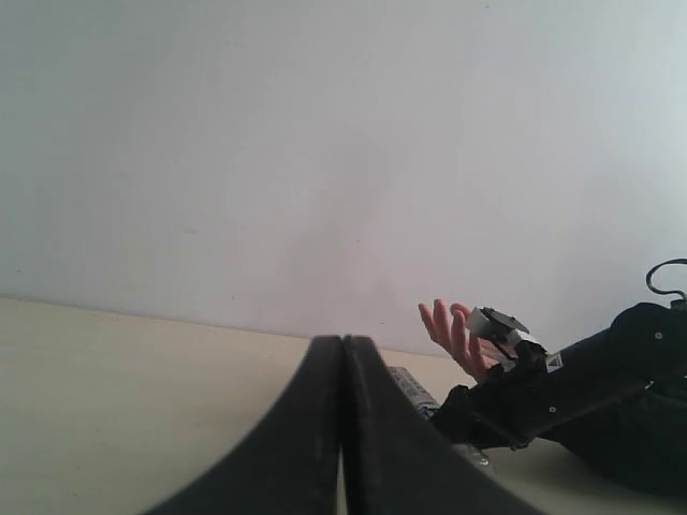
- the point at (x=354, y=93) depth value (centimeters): 69.9
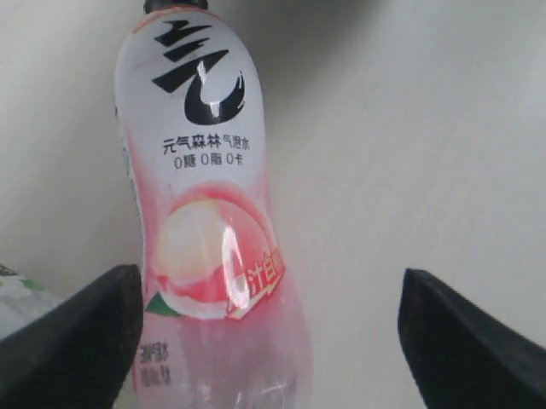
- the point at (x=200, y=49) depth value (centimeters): 17.2
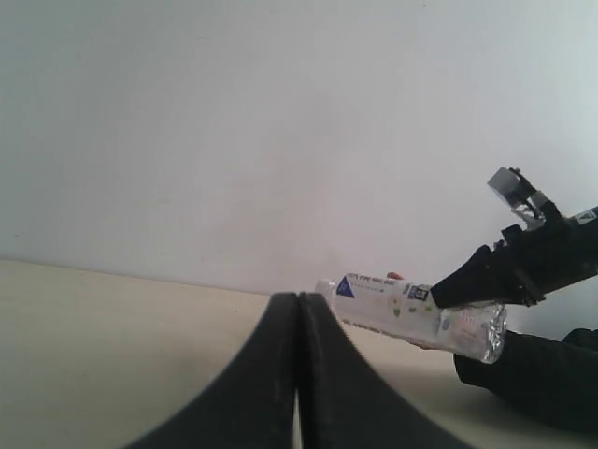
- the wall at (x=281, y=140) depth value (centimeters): 71.2
